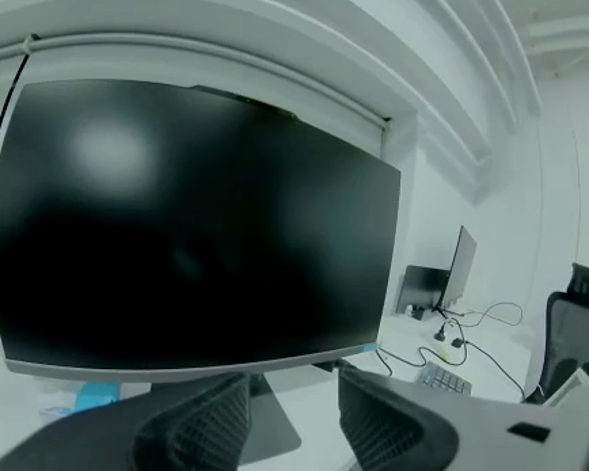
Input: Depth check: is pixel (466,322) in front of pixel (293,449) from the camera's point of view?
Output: No.
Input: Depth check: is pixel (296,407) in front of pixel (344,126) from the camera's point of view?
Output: Yes.
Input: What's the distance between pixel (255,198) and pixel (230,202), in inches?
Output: My estimate is 1.1 inches.
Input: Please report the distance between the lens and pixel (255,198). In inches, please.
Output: Around 8.6 inches.
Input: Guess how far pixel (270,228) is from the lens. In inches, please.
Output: Somewhere near 8.8 inches.
